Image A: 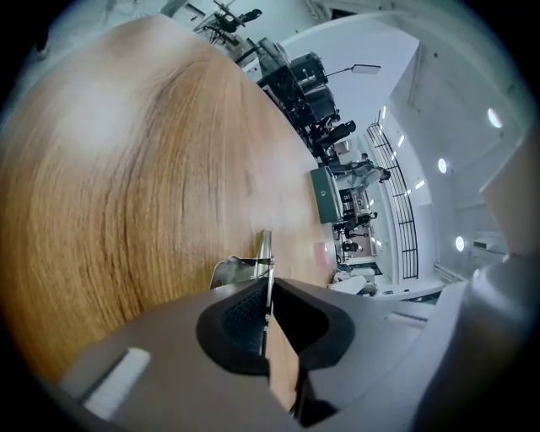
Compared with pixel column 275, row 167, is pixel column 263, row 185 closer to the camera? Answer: Yep
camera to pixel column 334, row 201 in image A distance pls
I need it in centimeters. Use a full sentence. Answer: Relative to the camera, pixel column 334, row 201 in image A sits at a depth of 47.3 cm.
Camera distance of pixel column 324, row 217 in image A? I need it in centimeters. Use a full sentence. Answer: Measured from the camera, pixel column 324, row 217 in image A is 49.1 cm away.
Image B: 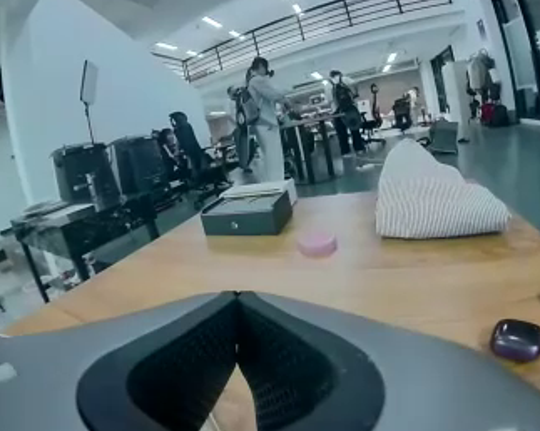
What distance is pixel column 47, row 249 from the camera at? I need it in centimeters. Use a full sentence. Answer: Judging by eye, pixel column 47, row 249 is 93.8 cm from the camera.
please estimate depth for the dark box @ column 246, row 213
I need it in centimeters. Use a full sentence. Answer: The dark box @ column 246, row 213 lies at roughly 67.2 cm from the camera.
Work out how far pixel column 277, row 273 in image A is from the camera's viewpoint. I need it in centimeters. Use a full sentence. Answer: Pixel column 277, row 273 in image A lies at roughly 19.3 cm from the camera.
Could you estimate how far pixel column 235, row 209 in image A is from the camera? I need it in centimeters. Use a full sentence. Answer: Pixel column 235, row 209 in image A has a depth from the camera of 14.6 cm.
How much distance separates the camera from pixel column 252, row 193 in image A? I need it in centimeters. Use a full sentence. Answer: Judging by eye, pixel column 252, row 193 in image A is 17.7 cm from the camera.
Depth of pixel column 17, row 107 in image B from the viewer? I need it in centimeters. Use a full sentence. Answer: Relative to the camera, pixel column 17, row 107 in image B sits at a depth of 137.3 cm.
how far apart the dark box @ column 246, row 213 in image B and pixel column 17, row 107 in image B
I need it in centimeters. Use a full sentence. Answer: The actual distance between the dark box @ column 246, row 213 in image B and pixel column 17, row 107 in image B is close to 229.8 cm.
